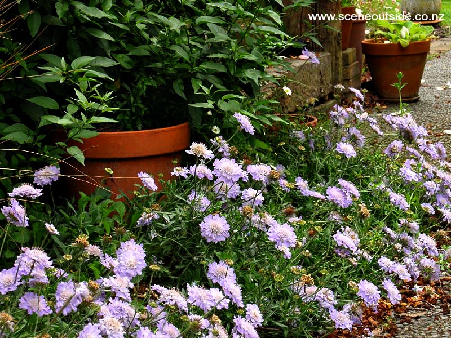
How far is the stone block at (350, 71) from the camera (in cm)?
575.4
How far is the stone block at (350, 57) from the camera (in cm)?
575.4
